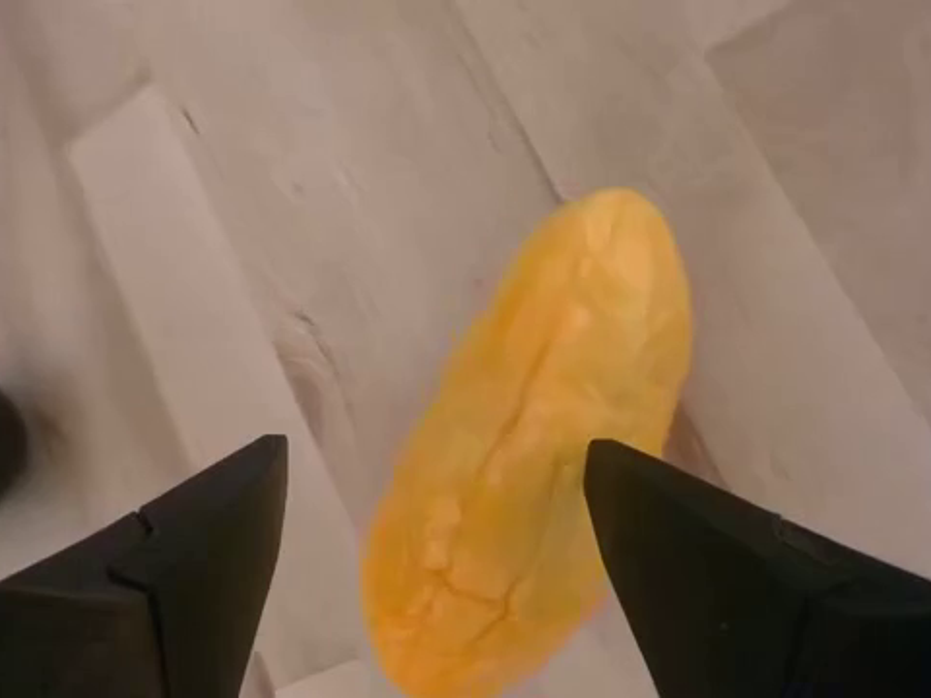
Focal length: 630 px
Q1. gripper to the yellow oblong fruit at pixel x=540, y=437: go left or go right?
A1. right

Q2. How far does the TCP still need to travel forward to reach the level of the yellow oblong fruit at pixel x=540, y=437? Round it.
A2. 1 centimeter

